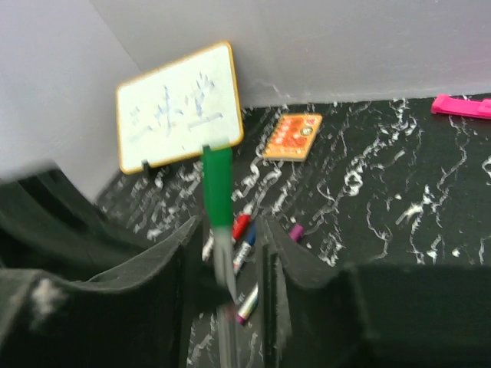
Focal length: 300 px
Query: What's the biggest dimension of the small green pen cap?
Result: 3.6cm
Query: How wide should I open the fingers to get around the small green pen cap?
Result: 1.3cm
Query: Could you tell me how far apart the small green pen cap located at (x=217, y=160) and the pink marker located at (x=449, y=105) really are?
Result: 42.1cm
Query: How far back from the lens is the pink marker located at (x=449, y=105)?
Result: 41.6cm
